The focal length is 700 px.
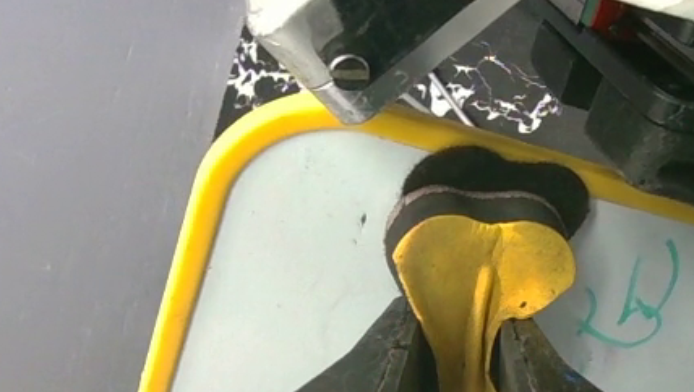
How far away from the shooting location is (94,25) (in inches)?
25.57

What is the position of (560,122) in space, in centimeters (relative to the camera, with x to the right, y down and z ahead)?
(13.8, -4.8, 44.2)

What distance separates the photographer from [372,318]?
0.502ft

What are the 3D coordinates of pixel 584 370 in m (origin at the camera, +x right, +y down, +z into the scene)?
(0.058, 0.043, 0.164)

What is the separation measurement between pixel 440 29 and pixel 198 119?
2.135 ft

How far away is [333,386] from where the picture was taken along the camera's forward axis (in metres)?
0.095

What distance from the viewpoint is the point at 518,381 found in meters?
0.094

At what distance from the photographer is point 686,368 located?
167 mm

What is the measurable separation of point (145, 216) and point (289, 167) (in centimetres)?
60.3

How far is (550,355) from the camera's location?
0.103m

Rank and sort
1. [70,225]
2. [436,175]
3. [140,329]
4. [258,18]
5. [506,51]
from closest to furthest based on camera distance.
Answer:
[258,18] → [436,175] → [506,51] → [70,225] → [140,329]

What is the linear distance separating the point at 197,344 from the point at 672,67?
0.350 feet

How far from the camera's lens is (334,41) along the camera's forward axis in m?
0.097

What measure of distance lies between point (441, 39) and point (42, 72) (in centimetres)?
59.6

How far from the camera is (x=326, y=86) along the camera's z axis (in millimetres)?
102

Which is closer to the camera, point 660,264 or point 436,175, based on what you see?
point 436,175

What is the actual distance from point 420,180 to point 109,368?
2.141ft

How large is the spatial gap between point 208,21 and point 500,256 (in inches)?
25.17

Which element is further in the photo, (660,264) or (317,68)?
(660,264)

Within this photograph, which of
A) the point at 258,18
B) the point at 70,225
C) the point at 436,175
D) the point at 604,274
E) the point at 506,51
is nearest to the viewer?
the point at 258,18

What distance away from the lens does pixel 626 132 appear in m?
0.113

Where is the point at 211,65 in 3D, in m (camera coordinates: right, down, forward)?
(-0.128, -0.127, 0.727)

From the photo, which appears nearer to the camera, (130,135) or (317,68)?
(317,68)
